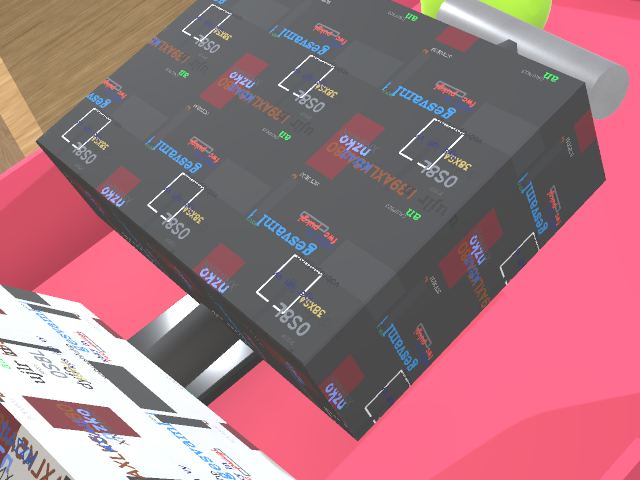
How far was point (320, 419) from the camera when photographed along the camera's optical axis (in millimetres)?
461

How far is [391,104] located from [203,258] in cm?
10.2

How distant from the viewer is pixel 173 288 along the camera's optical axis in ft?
1.87

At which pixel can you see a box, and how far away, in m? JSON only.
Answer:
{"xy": [333, 180], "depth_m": 0.410}

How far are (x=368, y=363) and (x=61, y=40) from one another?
322.3 cm

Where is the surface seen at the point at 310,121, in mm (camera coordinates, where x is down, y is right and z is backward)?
(-51, -4, -436)

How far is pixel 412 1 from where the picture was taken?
741 mm

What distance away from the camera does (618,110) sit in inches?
22.57

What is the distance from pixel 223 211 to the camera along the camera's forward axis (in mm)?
421

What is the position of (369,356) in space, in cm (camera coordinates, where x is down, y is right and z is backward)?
(4.4, 1.9, -38.4)

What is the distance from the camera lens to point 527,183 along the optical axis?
0.40m

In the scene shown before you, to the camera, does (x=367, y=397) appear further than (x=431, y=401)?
No

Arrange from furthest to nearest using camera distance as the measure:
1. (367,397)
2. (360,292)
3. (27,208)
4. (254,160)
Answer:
(27,208) → (254,160) → (367,397) → (360,292)

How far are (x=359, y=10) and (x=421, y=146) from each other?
0.10 metres

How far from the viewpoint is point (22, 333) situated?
0.34 meters

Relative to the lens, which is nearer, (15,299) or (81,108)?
(15,299)

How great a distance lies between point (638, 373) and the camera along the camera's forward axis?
1.404 ft

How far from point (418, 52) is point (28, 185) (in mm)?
262
